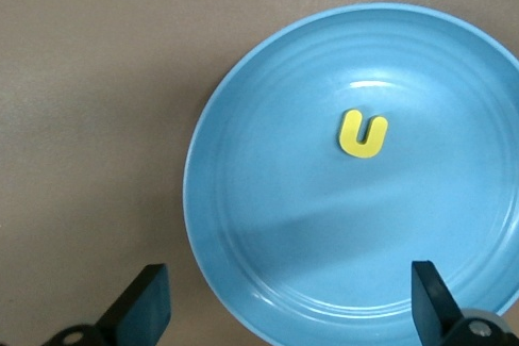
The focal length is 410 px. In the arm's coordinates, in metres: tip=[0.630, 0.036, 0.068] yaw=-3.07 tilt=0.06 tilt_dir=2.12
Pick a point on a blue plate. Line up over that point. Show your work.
Blue plate: at (307, 232)
Going straight down, the gripper lands at: (294, 204)
Offset right in the picture ≈ 0.008 m
Offset up in the picture ≈ -0.018 m
Picture right, in the arm's axes = (cos(yaw), sin(yaw)) = (cos(-3.07), sin(-3.07)) = (-0.997, -0.072)
Picture up, in the arm's axes = (-sin(yaw), cos(yaw)) = (0.072, -0.997)
Move = offset right · picture right + offset up · picture up = 0.008 · (-0.997, -0.072) + (-0.018) · (0.072, -0.997) = (-0.009, 0.017) m
Goal = tip + move = (0.630, 0.036) + (-0.009, 0.017) = (0.621, 0.053) m
Distance to move = √((-0.009)² + 0.017²) = 0.019 m
Lined up before moving (within 0.02 m)? 0.019 < 0.02, so yes
